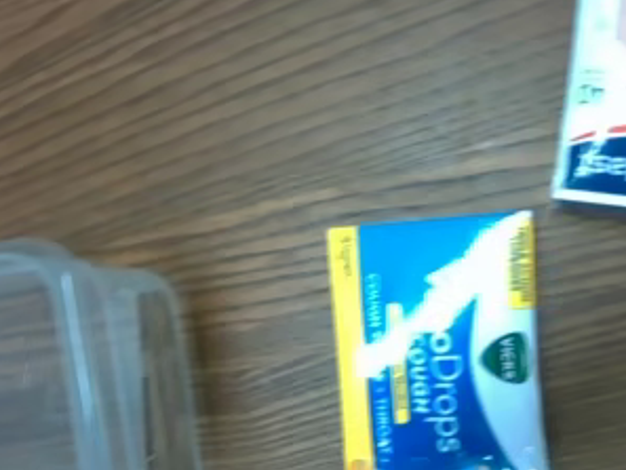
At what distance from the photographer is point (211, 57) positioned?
32.9 cm

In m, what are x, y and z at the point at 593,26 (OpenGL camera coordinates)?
(0.104, 0.077, -0.250)

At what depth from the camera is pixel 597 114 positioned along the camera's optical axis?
0.247 meters

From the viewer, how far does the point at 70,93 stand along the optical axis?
347 millimetres

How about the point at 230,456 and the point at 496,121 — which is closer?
the point at 496,121

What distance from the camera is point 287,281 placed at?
0.314 metres

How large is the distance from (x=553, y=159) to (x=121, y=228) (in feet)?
0.663

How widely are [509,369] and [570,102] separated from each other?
103mm

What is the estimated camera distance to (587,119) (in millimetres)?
249

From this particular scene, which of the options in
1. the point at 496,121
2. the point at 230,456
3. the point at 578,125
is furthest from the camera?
the point at 230,456

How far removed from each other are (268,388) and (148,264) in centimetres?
8.3

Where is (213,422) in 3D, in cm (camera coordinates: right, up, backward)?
(-4.6, -8.8, -31.9)

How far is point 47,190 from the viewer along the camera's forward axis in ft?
1.139

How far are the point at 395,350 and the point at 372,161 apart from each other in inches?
3.47

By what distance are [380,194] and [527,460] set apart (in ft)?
0.418

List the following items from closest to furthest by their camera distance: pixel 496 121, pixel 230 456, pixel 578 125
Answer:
pixel 578 125
pixel 496 121
pixel 230 456

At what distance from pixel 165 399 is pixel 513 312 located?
145mm

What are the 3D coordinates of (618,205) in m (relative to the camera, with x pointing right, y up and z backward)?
(0.113, 0.011, -0.246)

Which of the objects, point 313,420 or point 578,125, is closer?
point 578,125

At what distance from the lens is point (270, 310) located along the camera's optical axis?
0.315 meters

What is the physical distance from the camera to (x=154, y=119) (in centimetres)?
33.4

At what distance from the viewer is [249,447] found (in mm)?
314

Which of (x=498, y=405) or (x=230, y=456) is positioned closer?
(x=498, y=405)
